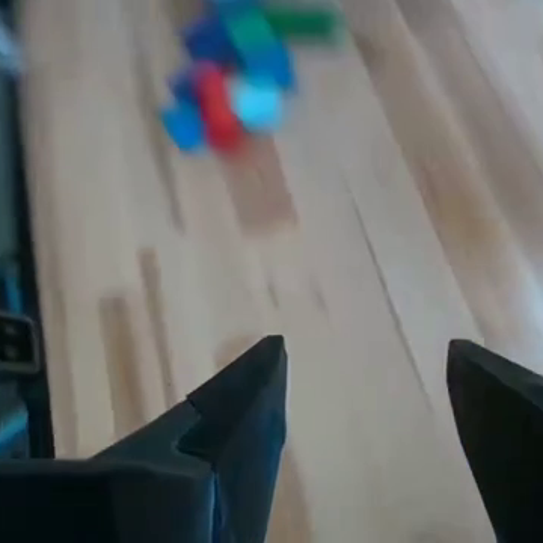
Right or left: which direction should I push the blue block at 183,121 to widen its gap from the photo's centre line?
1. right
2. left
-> 2. left
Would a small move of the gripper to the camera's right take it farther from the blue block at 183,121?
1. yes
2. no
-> 1. yes
